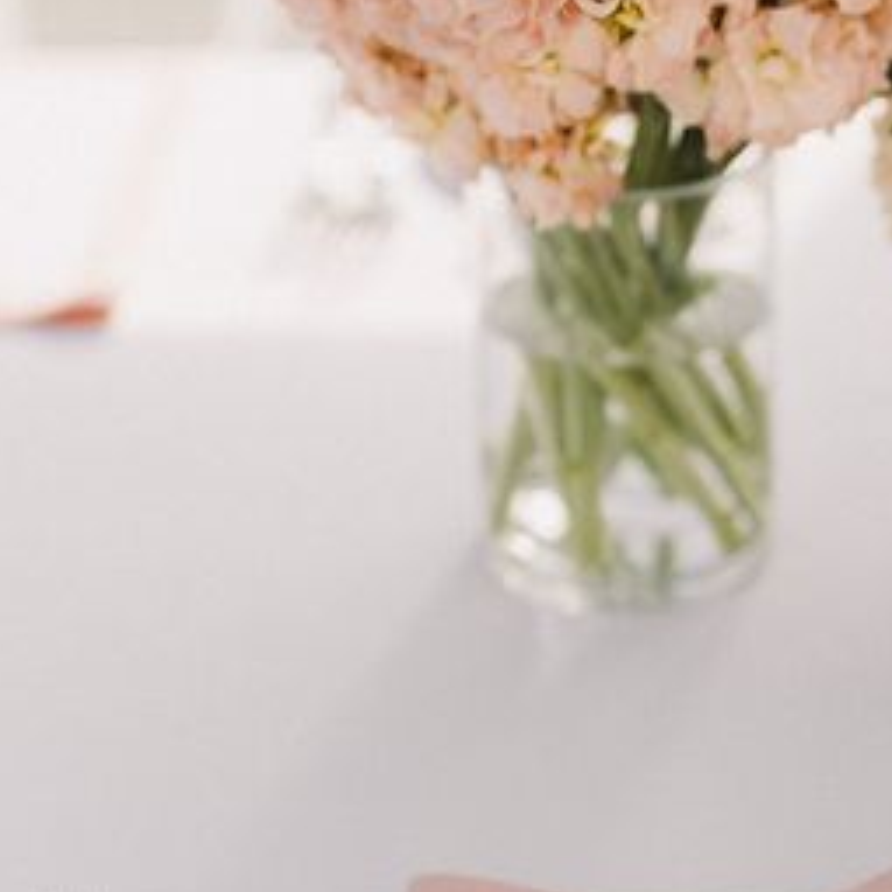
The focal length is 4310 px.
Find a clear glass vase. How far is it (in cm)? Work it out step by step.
Position in the image: (631, 393)
Edges: (599, 606), (659, 187)
Apparent size = √((659 − 599)² + (606 − 187)²) = 423 px
Physical size ≈ 12.7 cm
Depth = focal length × physical size ÷ apparent size = 4310 × 12.7 ÷ 423 = 129.4 cm
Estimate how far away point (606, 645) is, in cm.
130.4
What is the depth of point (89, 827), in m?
1.240
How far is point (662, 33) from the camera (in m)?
1.134
